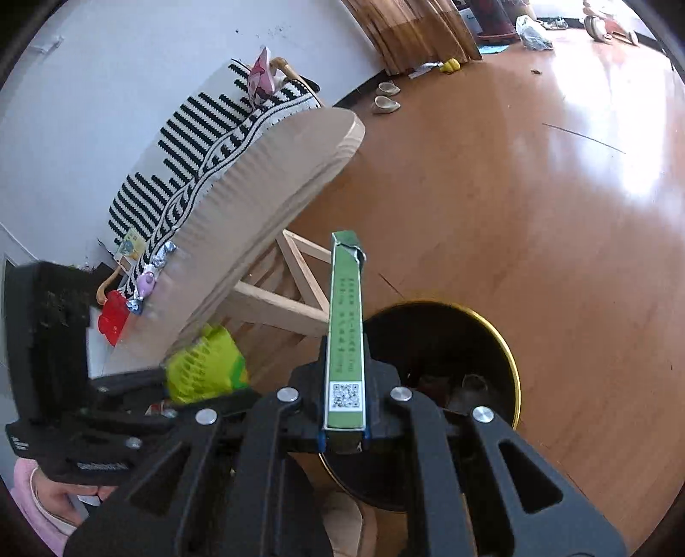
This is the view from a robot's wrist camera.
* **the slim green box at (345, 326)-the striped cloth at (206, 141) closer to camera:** slim green box
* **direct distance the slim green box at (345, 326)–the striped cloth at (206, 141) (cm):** 172.4
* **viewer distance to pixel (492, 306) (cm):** 51.9
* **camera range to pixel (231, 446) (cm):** 6.6
